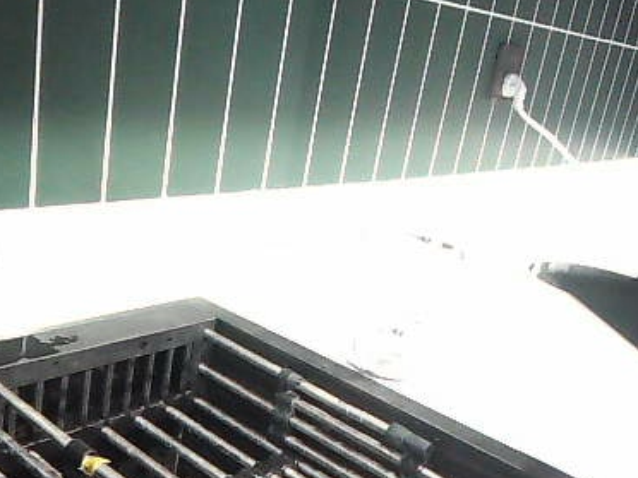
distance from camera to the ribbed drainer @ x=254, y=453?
58.4 cm

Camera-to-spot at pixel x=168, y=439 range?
57.0 cm

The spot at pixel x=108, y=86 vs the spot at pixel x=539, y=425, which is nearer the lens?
the spot at pixel x=539, y=425

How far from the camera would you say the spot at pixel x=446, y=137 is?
120.7 cm

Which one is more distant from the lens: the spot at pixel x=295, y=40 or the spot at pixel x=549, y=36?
the spot at pixel x=549, y=36

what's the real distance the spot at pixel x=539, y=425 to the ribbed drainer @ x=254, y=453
20.9 cm

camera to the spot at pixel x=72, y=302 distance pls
63.4 cm

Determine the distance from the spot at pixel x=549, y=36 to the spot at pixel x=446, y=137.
31.6 cm

